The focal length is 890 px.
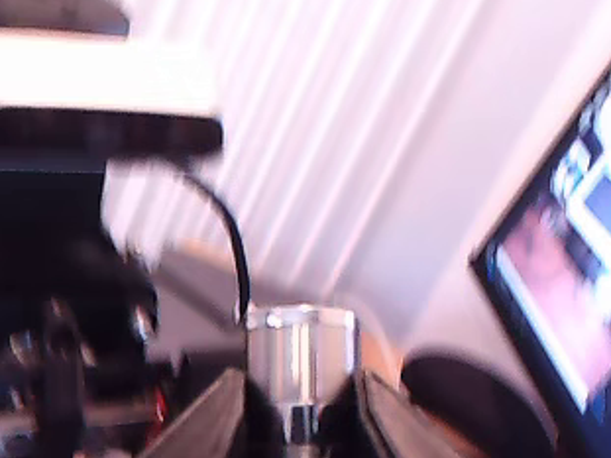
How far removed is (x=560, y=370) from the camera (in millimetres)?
799

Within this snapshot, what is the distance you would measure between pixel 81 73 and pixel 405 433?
0.152m

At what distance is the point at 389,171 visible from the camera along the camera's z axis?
110.4cm

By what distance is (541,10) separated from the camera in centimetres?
98.9

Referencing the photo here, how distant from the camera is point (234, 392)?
12.1cm

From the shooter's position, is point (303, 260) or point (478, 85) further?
point (303, 260)

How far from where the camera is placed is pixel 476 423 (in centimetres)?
94.1

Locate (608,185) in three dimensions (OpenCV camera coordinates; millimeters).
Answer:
(279, -40, 833)

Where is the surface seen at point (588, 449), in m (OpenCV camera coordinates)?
(0.226, 0.176, 0.729)

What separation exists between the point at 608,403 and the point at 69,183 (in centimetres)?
57.7

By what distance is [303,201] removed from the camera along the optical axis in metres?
1.147

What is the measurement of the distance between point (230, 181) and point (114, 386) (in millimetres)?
911

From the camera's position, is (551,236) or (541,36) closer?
(551,236)

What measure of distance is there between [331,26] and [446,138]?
19.2 cm

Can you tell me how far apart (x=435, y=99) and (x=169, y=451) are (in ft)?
3.225

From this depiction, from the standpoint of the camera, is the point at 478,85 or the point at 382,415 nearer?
the point at 382,415

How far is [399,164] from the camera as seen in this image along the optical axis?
109.8cm

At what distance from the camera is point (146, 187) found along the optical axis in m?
1.160

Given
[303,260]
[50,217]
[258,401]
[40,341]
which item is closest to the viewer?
[258,401]

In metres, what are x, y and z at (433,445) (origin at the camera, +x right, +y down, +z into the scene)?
(0.015, 0.025, 0.106)

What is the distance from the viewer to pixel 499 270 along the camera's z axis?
95.0cm

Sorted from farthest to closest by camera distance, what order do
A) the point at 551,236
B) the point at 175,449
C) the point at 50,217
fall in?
the point at 551,236
the point at 50,217
the point at 175,449

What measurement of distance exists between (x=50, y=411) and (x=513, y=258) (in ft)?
2.473
